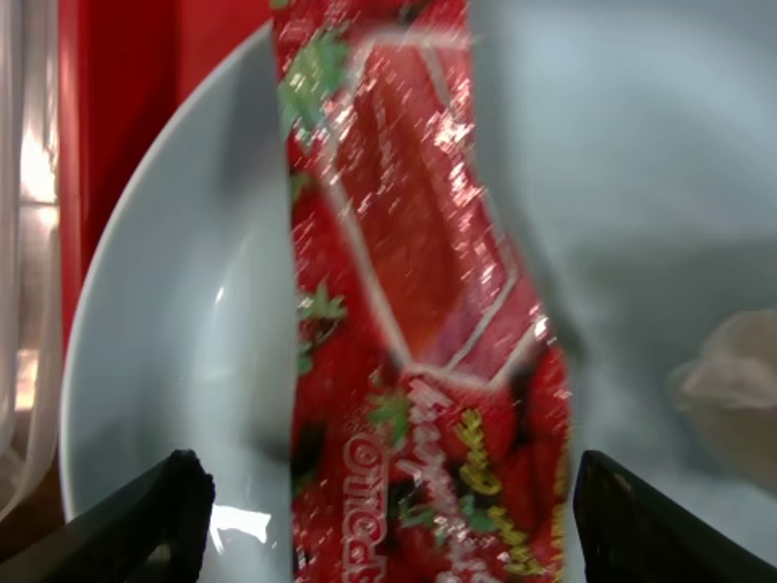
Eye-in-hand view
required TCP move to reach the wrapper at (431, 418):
0.8 cm to the right, 1.0 cm up, 0.4 cm forward
